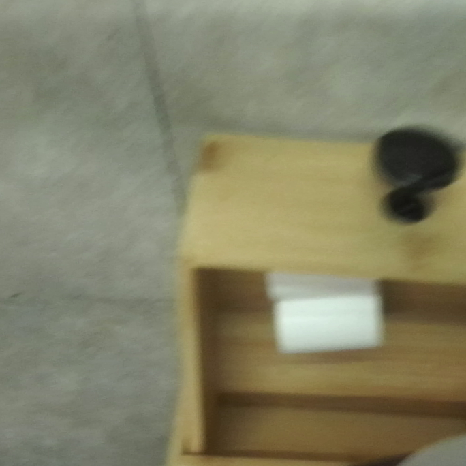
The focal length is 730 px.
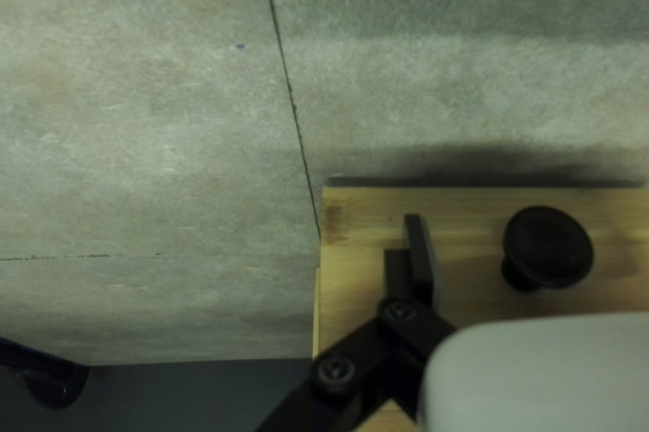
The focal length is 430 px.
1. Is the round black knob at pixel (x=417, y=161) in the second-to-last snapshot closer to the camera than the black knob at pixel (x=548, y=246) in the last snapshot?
No
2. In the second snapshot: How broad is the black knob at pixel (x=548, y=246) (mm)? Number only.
33
